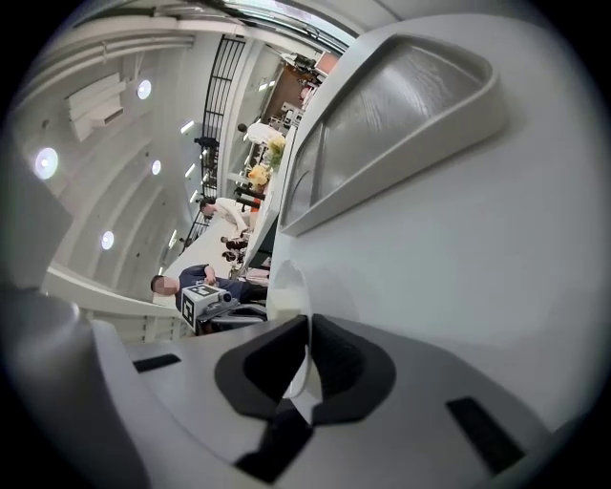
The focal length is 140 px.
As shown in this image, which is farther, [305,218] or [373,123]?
[305,218]

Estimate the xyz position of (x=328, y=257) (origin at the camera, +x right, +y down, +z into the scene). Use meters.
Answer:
(0.025, 0.016, 0.168)

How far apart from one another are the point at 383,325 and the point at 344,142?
0.196 meters

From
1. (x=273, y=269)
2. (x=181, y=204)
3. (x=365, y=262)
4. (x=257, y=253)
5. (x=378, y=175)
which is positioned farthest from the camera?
(x=181, y=204)

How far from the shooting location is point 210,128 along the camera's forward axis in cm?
346.1

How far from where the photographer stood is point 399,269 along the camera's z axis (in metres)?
0.088

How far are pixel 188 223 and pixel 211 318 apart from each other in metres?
7.073

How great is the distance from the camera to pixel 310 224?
0.674ft

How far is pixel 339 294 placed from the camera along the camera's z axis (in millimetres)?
138

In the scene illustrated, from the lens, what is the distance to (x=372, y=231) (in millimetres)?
117

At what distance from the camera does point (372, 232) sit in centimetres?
11.7

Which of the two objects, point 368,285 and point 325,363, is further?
point 368,285

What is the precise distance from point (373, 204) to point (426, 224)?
0.172 feet

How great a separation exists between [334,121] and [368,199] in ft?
0.564

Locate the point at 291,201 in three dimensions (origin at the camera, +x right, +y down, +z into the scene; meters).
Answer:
(-0.031, -0.082, 0.273)

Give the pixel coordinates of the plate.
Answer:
[286,286]

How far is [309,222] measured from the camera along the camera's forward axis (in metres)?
0.198

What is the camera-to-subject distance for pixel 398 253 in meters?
0.091
